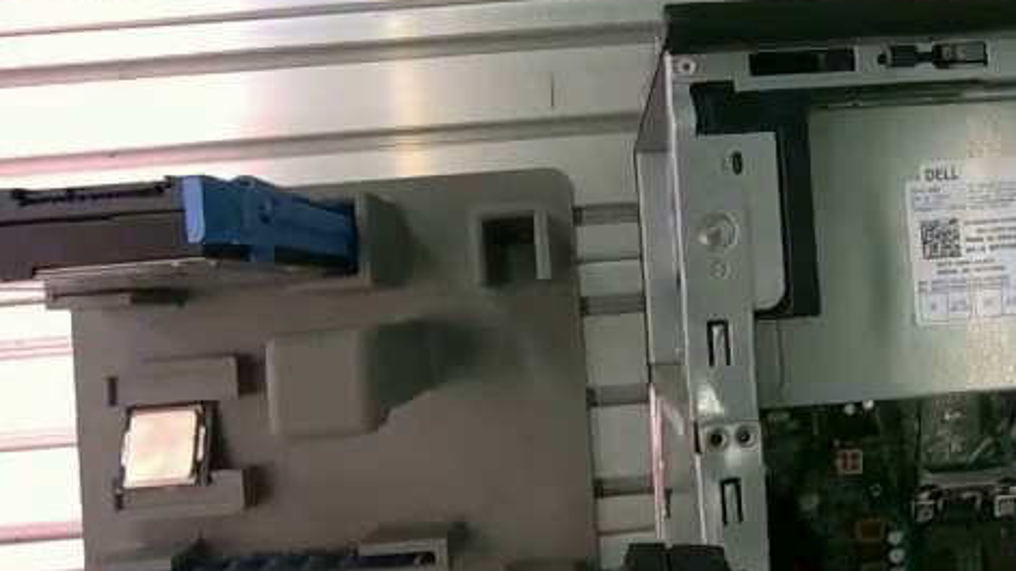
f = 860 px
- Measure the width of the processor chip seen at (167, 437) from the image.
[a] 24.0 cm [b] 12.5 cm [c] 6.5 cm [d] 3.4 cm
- [d]
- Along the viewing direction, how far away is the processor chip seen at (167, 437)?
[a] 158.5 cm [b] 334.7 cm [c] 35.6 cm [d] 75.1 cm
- [c]
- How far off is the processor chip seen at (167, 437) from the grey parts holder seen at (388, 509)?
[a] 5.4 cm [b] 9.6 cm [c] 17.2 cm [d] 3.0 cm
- [b]
